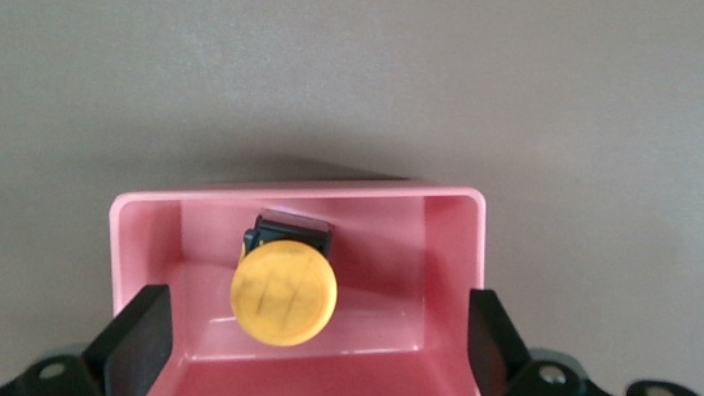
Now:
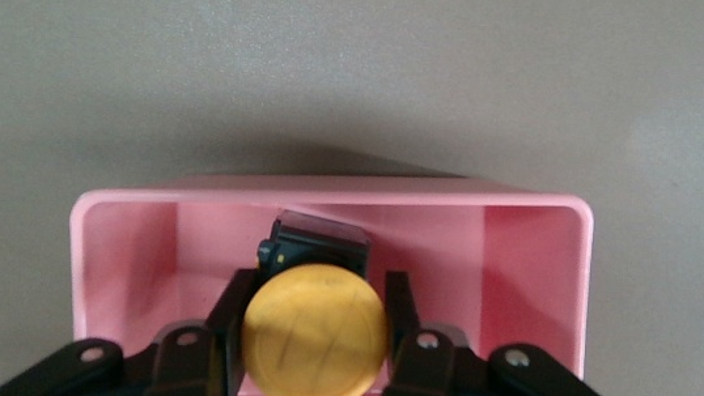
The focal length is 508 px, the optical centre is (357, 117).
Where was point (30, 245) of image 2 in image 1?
[64, 243]
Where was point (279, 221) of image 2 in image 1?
[260, 216]
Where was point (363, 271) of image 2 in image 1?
[324, 251]
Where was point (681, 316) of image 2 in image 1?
[586, 285]
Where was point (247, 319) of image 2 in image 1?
[235, 280]
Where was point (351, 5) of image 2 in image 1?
[314, 47]
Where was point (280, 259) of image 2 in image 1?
[261, 243]
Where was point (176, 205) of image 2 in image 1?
[180, 206]
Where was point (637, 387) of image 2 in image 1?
[554, 343]
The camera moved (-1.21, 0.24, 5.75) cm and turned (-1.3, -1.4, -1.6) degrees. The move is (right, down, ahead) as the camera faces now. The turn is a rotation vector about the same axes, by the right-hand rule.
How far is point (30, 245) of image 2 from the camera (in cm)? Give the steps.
Match in image 1: (64, 243)
Lens distortion: small
Without the rotation = (64, 243) rotated by (1.3, 1.4, 1.6) degrees = (79, 221)
Parallax in x = 79 - 30 = 49 px
Pixels from centre = 79 - 357 = -278 px
Depth = (focal length * move right - pixels from centre * move ahead) / parallax = (508 * (-1.21) - (-278) * 5.75) / 49 = (-614.68 - (-1598.5)) / 49 = 983.82 / 49 = 20.1 cm
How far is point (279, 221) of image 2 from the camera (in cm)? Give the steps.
Match in image 1: (260, 216)
Lens distortion: small
Without the rotation = (260, 216) rotated by (1.3, 1.4, 1.6) degrees = (271, 201)
Parallax in y = 201 - 221 = -20 px
Pixels from centre = 201 - 117 = 84 px
Depth = (focal length * move down - pixels from centre * move ahead) / parallax = (508 * 0.24 - 84 * 5.75) / (-20) = (121.92 - 483) / (-20) = -361.08 / (-20) = 18.1 cm
